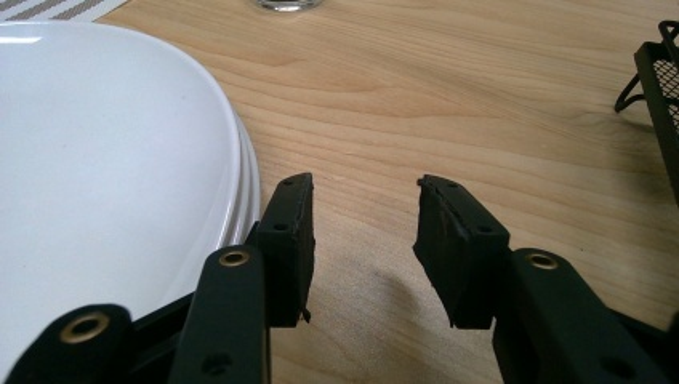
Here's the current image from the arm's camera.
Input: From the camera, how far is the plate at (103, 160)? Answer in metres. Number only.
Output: 0.141
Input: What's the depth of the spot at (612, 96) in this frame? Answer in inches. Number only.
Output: 7.1
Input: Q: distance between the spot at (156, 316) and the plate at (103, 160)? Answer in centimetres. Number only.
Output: 10.9
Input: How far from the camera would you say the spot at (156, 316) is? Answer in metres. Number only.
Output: 0.061
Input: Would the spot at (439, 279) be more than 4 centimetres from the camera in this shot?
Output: Yes
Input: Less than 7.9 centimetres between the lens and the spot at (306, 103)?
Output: No
